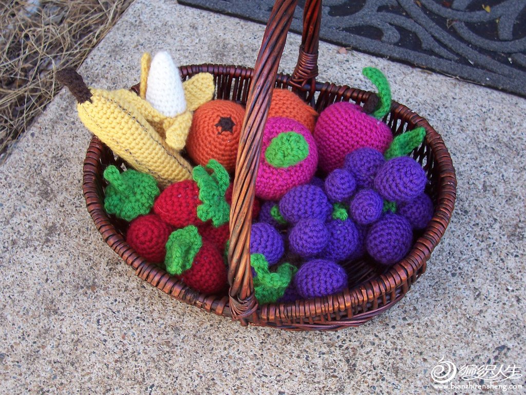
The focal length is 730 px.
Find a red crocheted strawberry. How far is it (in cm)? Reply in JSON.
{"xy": [196, 198], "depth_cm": 69.0}
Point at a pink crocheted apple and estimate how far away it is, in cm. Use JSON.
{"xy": [353, 126], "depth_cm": 73.1}
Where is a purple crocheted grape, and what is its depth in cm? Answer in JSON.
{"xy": [389, 239], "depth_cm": 67.6}
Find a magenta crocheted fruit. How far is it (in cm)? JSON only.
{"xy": [284, 158], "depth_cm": 68.0}
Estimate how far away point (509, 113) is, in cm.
88.9
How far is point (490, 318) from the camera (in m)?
0.73
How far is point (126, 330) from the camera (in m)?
0.73
